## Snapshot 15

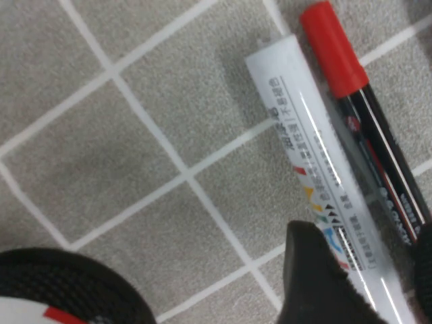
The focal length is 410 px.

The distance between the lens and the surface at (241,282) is 5.3 inches.
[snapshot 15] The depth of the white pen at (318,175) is 4.5 inches.
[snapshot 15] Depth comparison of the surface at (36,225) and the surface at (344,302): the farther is the surface at (36,225).
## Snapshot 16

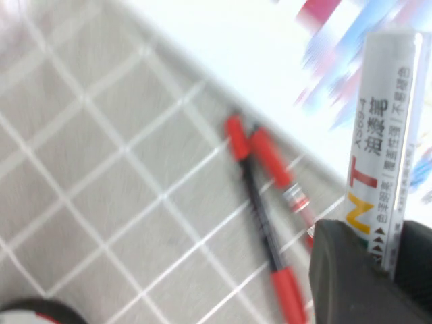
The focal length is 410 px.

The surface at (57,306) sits 10.3 inches from the camera.
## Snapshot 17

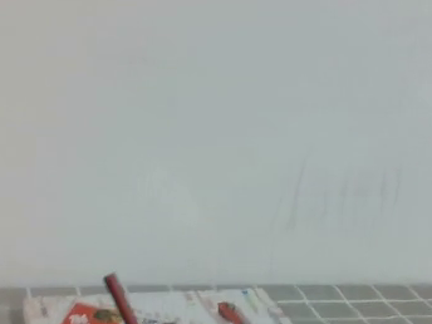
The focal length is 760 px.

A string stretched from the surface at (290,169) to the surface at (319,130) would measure 2.0 inches.
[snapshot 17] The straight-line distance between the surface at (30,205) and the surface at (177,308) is 6.8 inches.
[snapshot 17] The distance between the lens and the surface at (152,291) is 30.4 inches.
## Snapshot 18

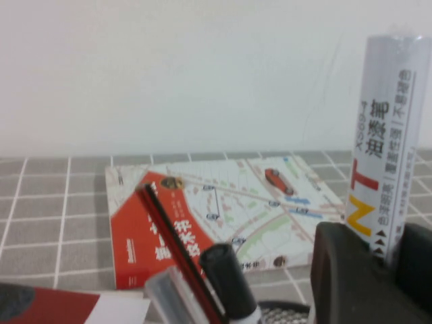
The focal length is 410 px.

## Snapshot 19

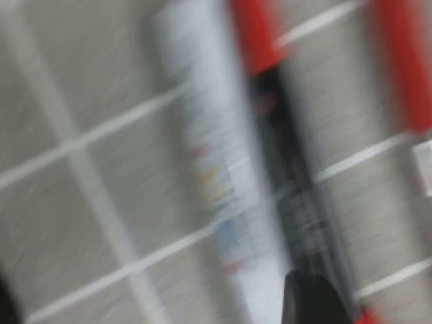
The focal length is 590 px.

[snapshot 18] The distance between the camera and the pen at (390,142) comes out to 3.8 inches.
